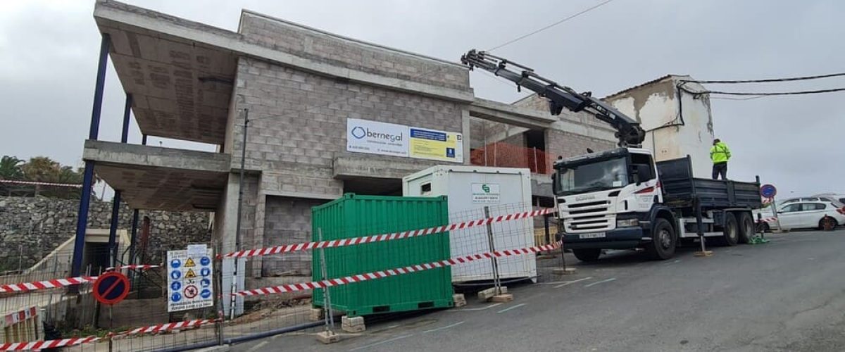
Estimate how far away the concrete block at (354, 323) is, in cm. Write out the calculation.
Edge pixels: (340, 324), (365, 324)
Actual span ≈ 37.6 cm
Span in the image = 365 − 340 = 25 px
Focal length ≈ 480 px
Depth = focal length × actual span ÷ span in the image = 480 × 37.6 ÷ 25 = 721.9 cm
